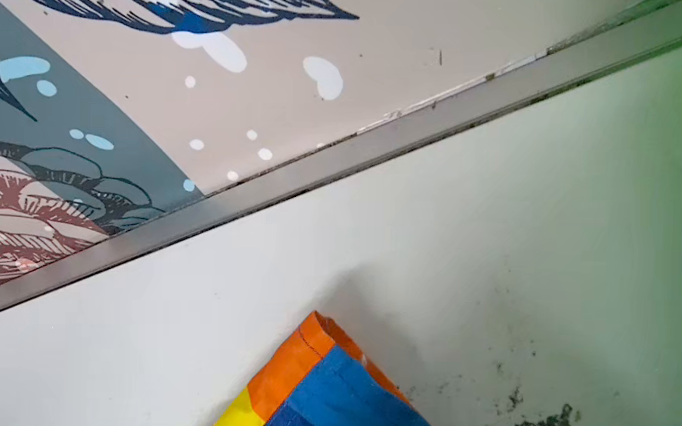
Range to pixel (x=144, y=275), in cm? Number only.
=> 32.6
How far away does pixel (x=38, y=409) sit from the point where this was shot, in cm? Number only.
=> 31.4
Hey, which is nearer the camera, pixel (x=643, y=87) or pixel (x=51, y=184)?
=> pixel (x=643, y=87)
